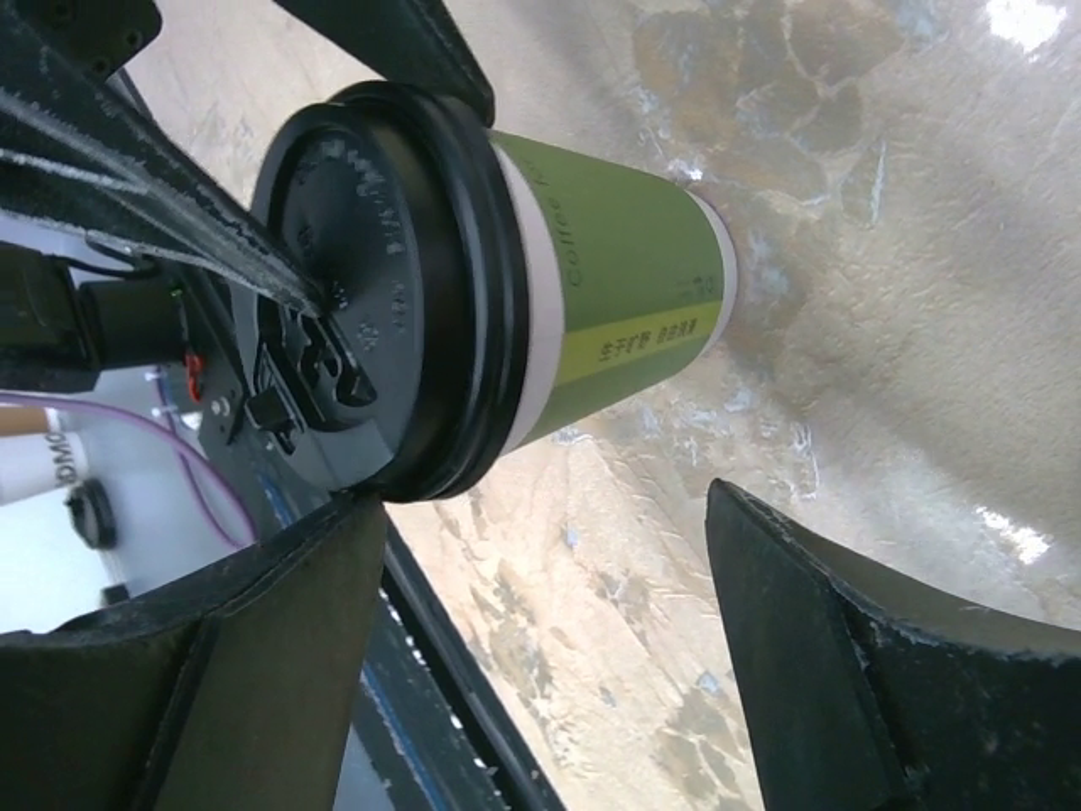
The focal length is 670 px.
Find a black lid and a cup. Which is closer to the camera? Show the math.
Black lid: at (389, 396), depth ≈ 12.1 cm
Cup: at (39, 463), depth ≈ 76.7 cm
Depths: 12.1 < 76.7
Answer: black lid
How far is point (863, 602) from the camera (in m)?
0.080
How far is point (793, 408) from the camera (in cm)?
19.9
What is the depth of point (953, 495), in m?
0.174
